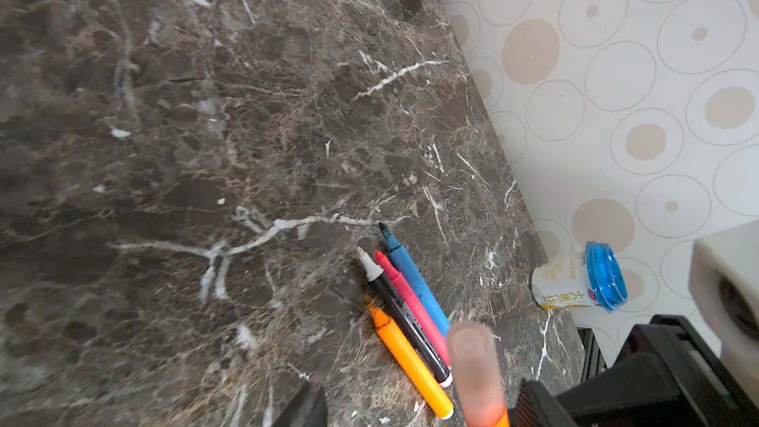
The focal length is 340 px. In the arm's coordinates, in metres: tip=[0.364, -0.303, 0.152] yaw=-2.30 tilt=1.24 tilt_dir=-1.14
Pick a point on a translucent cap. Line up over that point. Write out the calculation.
Translucent cap: pixel (471, 347)
Where the gripper would land: (217, 419)
Error right in the picture: about 0.012 m
Error up in the picture: about 0.013 m
Picture right, in the arm's axes = (cos(yaw), sin(yaw)) = (cos(-2.30), sin(-2.30)) = (-0.666, -0.746)
Picture up, in the arm's axes = (-sin(yaw), cos(yaw)) = (0.746, -0.666)
Move = error right * picture right + error up * picture up = 0.012 * (-0.666, -0.746) + 0.013 * (0.746, -0.666) = (0.002, -0.018) m
New position = tip + move = (0.364, -0.303) + (0.002, -0.018) = (0.366, -0.321) m
Length of the move = sqrt(0.002^2 + (-0.018)^2) = 0.018 m
Lined up to begin with (within 0.02 m)? 0.018 < 0.02, so yes
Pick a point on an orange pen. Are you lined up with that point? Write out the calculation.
Orange pen: pixel (391, 336)
Where the gripper would land: (217, 419)
Error right in the picture: about 0.106 m
Error up in the picture: about 0.056 m
Picture right, in the arm's axes = (cos(yaw), sin(yaw)) = (cos(-2.30), sin(-2.30)) = (-0.666, -0.746)
Picture up, in the arm's axes = (-sin(yaw), cos(yaw)) = (0.746, -0.666)
Move = error right * picture right + error up * picture up = 0.106 * (-0.666, -0.746) + 0.056 * (0.746, -0.666) = (-0.029, -0.116) m
New position = tip + move = (0.364, -0.303) + (-0.029, -0.116) = (0.335, -0.419) m
Length of the move = sqrt((-0.029)^2 + (-0.116)^2) = 0.120 m
Lined up (within 0.02 m)? 0.120 >= 0.02, so no
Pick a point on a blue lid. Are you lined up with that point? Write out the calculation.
Blue lid: pixel (606, 277)
Where the gripper would land: (217, 419)
Error right in the picture: about 0.405 m
Error up in the picture: about 0.166 m
Picture right, in the arm's axes = (cos(yaw), sin(yaw)) = (cos(-2.30), sin(-2.30)) = (-0.666, -0.746)
Picture up, in the arm's axes = (-sin(yaw), cos(yaw)) = (0.746, -0.666)
Move = error right * picture right + error up * picture up = 0.405 * (-0.666, -0.746) + 0.166 * (0.746, -0.666) = (-0.146, -0.413) m
New position = tip + move = (0.364, -0.303) + (-0.146, -0.413) = (0.218, -0.716) m
Length of the move = sqrt((-0.146)^2 + (-0.413)^2) = 0.438 m
Lined up (within 0.02 m)? 0.438 >= 0.02, so no
